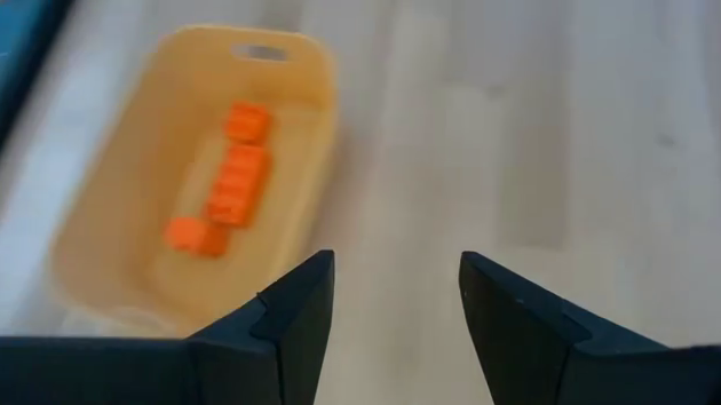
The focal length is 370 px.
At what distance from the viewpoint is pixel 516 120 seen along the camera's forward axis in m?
0.288

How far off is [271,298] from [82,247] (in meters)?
0.243

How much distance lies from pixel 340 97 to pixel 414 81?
0.215 ft

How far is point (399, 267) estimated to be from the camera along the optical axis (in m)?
0.268

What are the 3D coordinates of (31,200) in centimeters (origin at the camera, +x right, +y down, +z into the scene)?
(-31.4, -0.2, 35.2)

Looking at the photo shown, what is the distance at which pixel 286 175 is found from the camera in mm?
305

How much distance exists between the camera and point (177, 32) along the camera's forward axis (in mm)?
270

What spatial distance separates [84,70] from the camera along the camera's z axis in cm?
39.9

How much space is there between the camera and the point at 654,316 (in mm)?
228

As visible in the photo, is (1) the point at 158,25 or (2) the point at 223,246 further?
(1) the point at 158,25

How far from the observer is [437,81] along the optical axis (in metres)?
0.313

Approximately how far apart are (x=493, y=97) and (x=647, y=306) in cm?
18.1

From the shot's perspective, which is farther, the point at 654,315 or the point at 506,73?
the point at 506,73

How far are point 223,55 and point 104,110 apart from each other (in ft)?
0.616

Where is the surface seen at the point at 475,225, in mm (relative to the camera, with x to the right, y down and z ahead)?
(83, 17, 267)

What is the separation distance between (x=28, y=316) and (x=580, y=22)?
526 mm

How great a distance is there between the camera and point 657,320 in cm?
22.7

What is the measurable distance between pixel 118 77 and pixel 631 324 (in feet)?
1.631

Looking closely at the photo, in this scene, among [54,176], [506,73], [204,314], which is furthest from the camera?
[54,176]

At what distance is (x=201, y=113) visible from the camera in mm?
318

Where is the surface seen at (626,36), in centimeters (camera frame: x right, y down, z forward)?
(21.4, -13.4, 29.5)

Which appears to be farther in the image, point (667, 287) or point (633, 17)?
point (633, 17)

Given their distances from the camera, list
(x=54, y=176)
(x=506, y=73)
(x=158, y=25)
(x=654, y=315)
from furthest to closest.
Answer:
1. (x=158, y=25)
2. (x=54, y=176)
3. (x=506, y=73)
4. (x=654, y=315)
